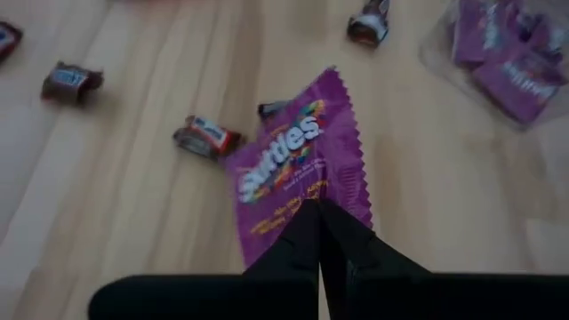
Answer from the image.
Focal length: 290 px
Please report how much more distance separates the camera from the spot at (x=143, y=79) than from the spot at (x=35, y=292).
A) 70 mm
B) 250 mm
C) 132 mm
D) 37 mm
A)
How far is the spot at (x=281, y=239) from where the picture was taken?
A) 36 mm
B) 148 mm
C) 301 mm
D) 73 mm
D)
Calculate the distance from the spot at (x=169, y=28) to the spot at (x=220, y=145).
A) 521 mm
B) 337 mm
C) 141 mm
D) 218 mm
C)
If I drew a straight line from the spot at (x=281, y=239) to the spot at (x=198, y=195), how long would it be?
A) 151 mm
B) 99 mm
C) 230 mm
A)
Depth reading at the spot at (x=528, y=182)?
A) 275 mm
B) 187 mm
A)
Work out how far the spot at (x=169, y=28) is from the camera's viewpoint.
A) 132 mm
B) 65 mm
C) 265 mm
C)
the depth at the spot at (x=220, y=145)?
A) 65 mm
B) 206 mm
C) 116 mm
B)
Tell me the distance between the camera and the spot at (x=198, y=195).
A) 210 mm
B) 104 mm
A)
